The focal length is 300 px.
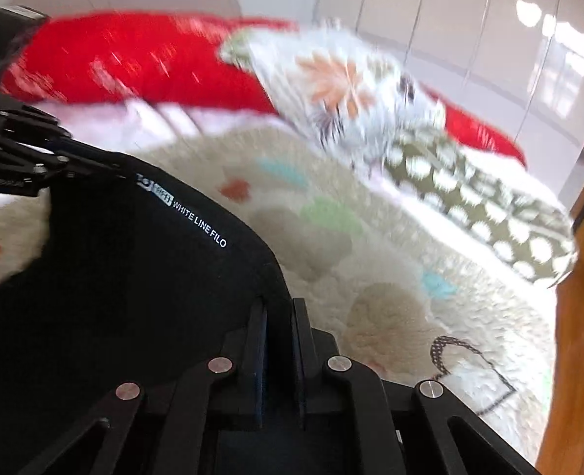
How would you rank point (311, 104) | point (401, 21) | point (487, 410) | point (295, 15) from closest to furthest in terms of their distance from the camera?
point (487, 410) → point (311, 104) → point (401, 21) → point (295, 15)

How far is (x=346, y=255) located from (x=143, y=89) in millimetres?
611

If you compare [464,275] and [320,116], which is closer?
[464,275]

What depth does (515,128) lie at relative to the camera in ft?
4.487

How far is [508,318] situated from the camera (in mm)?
328

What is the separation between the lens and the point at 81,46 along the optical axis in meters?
0.501

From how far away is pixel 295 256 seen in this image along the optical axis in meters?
0.348

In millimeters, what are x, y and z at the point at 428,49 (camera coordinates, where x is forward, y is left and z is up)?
(1533, -903, 1200)

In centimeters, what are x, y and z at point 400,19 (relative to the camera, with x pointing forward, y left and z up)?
(155.5, -75.8, 145.7)

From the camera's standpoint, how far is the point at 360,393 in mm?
69

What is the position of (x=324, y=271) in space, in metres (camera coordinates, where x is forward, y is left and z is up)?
(0.339, -0.037, -0.039)

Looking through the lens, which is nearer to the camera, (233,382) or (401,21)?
(233,382)

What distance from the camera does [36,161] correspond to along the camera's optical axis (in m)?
0.131

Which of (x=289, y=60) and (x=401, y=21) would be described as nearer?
(x=289, y=60)

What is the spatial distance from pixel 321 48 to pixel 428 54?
147.4cm

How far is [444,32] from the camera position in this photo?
4.590 ft

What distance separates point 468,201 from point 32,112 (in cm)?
58.0

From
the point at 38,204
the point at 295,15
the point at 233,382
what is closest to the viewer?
the point at 233,382

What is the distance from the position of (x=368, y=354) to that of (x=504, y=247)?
1.080ft

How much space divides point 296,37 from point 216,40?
19.5 cm

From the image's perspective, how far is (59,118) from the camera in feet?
1.787

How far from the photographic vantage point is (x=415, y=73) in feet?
5.493

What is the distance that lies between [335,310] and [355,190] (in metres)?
0.251
